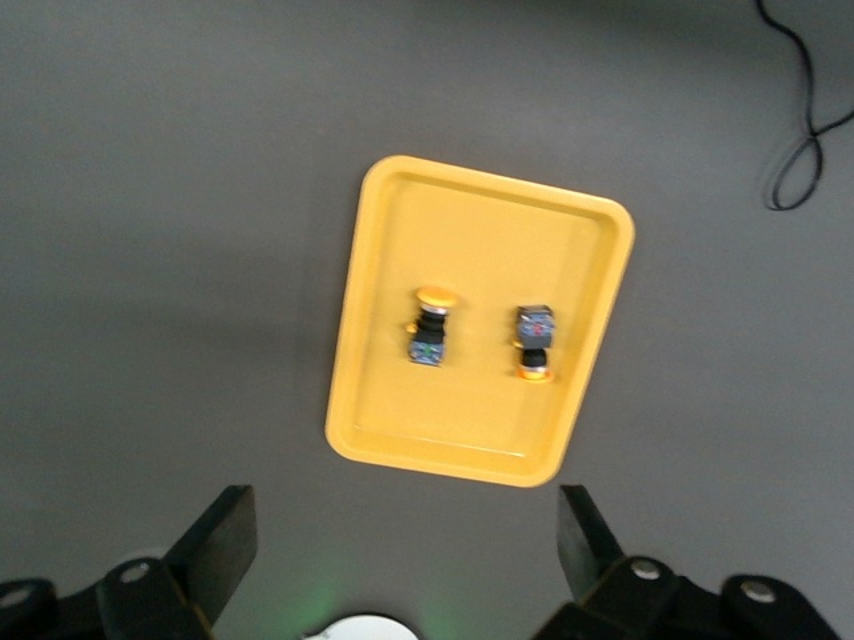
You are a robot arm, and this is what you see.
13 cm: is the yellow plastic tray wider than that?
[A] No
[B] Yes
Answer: B
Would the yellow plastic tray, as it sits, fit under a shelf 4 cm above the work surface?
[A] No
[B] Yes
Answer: B
